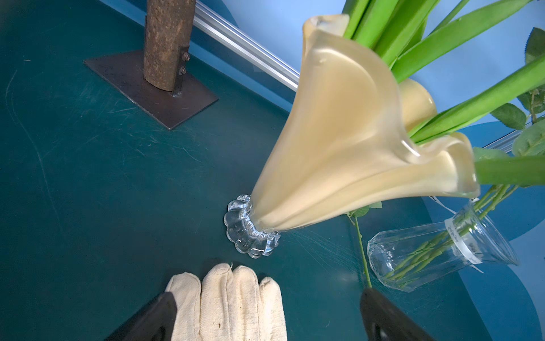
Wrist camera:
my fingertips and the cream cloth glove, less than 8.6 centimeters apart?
No
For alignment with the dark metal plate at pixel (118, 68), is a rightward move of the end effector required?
No
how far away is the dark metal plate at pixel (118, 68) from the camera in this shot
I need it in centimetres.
28.3 centimeters
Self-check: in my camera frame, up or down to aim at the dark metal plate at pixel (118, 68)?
Up
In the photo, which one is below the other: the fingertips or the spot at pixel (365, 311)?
The spot at pixel (365, 311)
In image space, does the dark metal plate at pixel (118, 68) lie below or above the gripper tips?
Above
